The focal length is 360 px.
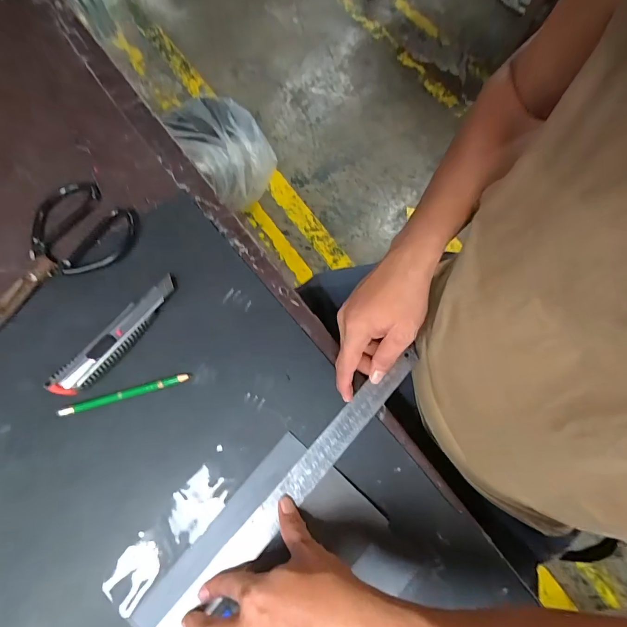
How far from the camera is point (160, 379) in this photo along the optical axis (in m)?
0.394

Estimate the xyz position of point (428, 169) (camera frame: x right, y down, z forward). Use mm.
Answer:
(450, -563, 1414)

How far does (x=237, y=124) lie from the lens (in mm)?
1208

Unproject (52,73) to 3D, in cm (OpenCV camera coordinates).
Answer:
(-38.3, -35.2, 53.0)

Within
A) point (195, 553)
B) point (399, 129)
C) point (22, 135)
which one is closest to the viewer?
point (195, 553)

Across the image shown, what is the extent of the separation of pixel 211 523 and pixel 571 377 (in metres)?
0.340

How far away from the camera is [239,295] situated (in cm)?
42.7

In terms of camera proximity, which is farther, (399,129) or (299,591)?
(399,129)

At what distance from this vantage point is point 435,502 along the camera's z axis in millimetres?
365

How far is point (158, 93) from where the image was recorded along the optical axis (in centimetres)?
152.3

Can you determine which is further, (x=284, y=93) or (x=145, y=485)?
(x=284, y=93)

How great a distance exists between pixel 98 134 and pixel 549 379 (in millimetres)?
601

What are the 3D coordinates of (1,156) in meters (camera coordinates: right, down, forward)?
(-0.418, -0.211, 0.485)

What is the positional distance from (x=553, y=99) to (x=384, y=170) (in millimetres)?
1176

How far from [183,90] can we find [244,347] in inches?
58.88

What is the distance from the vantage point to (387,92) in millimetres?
1566

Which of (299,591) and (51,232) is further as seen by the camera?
(51,232)

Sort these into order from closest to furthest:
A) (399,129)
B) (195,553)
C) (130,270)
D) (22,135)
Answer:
(195,553), (130,270), (22,135), (399,129)

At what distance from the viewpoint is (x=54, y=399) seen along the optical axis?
38.5 cm

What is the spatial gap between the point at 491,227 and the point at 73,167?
20.22 inches

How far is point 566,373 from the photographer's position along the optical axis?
0.828ft

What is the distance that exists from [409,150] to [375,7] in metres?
0.830

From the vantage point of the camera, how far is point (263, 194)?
51.84 inches
